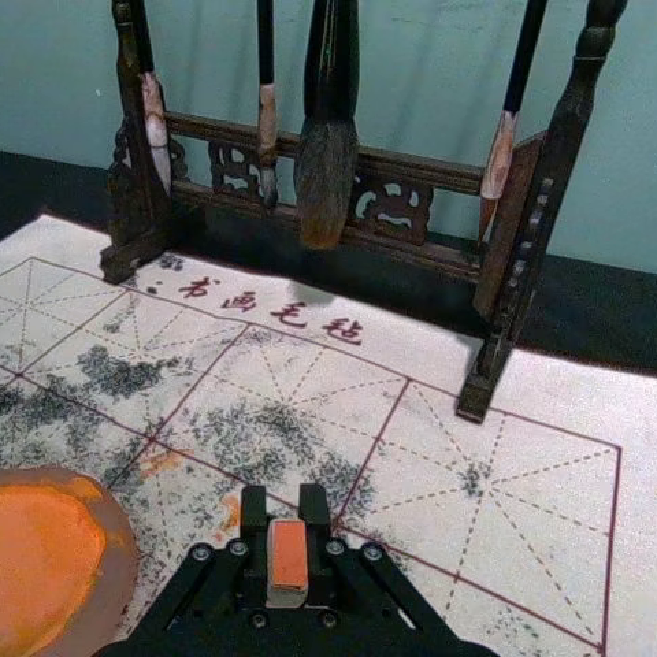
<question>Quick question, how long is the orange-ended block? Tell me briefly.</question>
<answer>Approximately 0.017 metres.</answer>
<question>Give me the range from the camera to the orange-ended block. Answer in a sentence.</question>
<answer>I'd say 0.140 metres.</answer>
